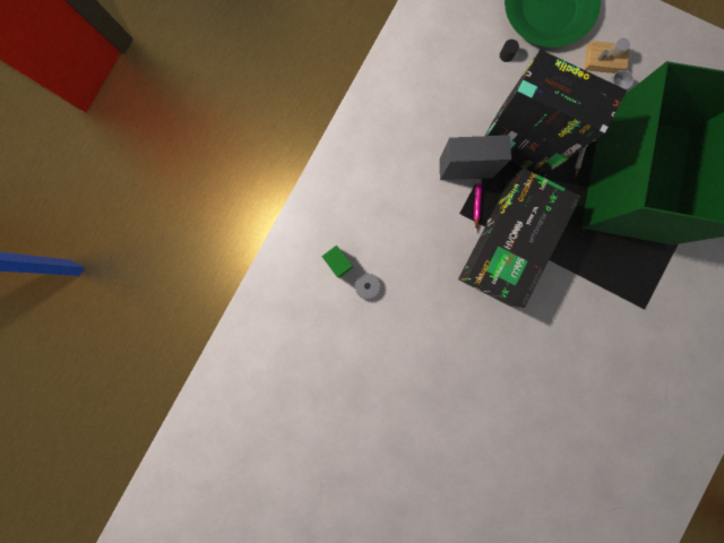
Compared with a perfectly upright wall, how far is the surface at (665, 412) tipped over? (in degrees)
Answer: 90°
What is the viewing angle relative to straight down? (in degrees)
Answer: 4°
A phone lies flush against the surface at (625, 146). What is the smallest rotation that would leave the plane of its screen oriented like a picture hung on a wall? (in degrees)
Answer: 0°
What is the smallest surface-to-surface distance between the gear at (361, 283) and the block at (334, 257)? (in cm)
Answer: 1.7 centimeters
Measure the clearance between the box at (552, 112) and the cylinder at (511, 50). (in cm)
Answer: 9.4 centimeters
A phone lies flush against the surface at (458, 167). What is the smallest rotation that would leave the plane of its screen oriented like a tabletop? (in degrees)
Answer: 90°
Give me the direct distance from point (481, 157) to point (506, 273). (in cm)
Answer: 16.8 centimeters
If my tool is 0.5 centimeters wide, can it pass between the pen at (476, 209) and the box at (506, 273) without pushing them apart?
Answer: yes
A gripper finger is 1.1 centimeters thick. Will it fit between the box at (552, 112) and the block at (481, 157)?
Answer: no
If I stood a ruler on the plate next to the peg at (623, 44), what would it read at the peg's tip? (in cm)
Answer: 2.0 centimeters
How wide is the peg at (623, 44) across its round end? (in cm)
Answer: 2.1 centimeters
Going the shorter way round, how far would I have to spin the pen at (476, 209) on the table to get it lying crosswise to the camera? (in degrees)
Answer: 86°
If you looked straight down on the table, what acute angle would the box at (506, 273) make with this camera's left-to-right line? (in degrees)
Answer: 62°
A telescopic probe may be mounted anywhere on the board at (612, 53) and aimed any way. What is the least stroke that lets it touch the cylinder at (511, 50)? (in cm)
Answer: 11.6 centimeters
